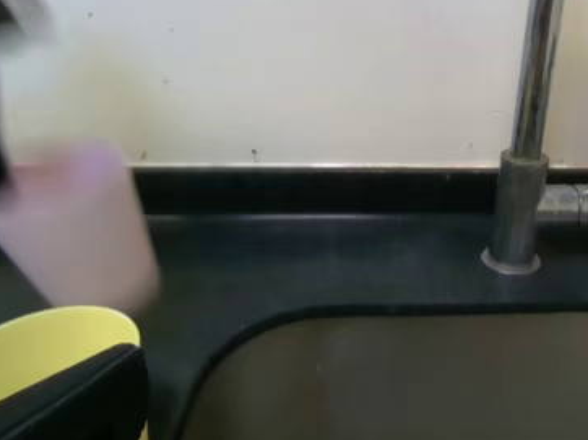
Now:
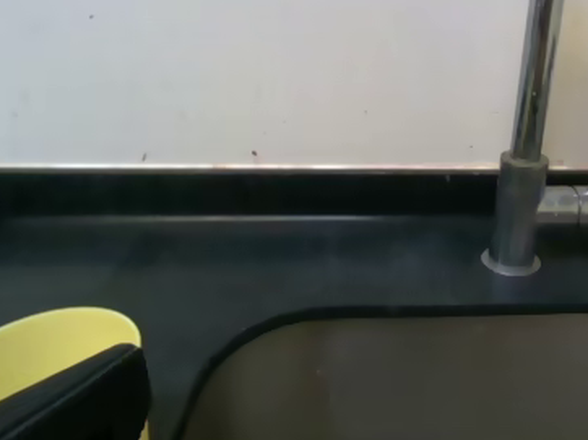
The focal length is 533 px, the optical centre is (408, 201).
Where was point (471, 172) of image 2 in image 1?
[471, 171]
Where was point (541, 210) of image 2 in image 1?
[541, 208]
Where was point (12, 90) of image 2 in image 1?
[10, 88]
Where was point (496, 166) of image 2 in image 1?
[496, 164]
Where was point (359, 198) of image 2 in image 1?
[359, 197]
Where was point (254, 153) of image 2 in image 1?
[253, 152]
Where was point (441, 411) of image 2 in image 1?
[441, 410]
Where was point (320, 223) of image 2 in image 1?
[320, 221]
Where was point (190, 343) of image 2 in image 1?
[189, 342]
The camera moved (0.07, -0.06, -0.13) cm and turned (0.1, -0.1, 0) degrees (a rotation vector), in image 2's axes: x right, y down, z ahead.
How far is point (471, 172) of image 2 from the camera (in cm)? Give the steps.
Match in image 1: (471, 171)
Lens distortion: small
Without the rotation = (471, 171) rotated by (-0.1, 0.1, 0) degrees = (472, 172)
Parallax in x = 472 - 471 = 1 px, too small to triangulate
Depth by eye: about 42.8 cm
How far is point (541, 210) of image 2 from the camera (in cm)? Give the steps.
Match in image 1: (541, 208)
Lens distortion: small
Without the rotation = (541, 208) rotated by (-0.1, 0.1, 0) degrees = (542, 209)
Parallax in x = 542 - 541 = 1 px, too small to triangulate
Depth by eye: about 36.3 cm
